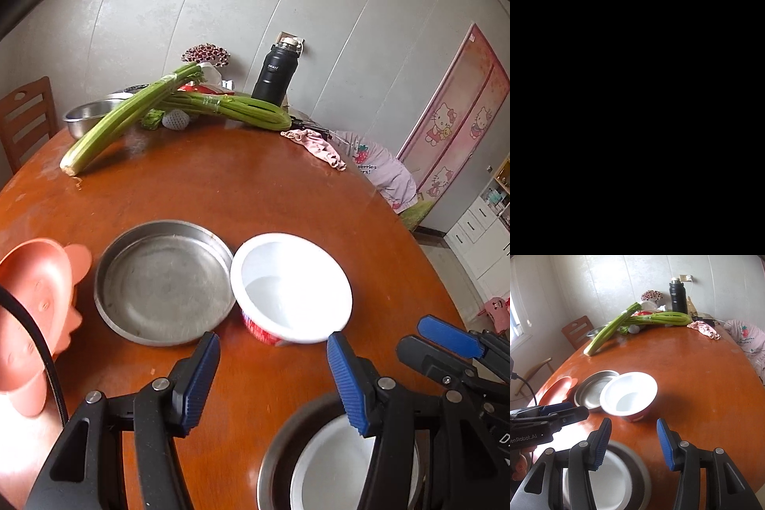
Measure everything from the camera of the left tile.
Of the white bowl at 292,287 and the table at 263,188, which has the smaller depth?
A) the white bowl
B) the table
A) the white bowl

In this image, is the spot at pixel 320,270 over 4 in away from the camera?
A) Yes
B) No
A) Yes

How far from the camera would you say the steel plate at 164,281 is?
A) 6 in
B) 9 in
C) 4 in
B) 9 in

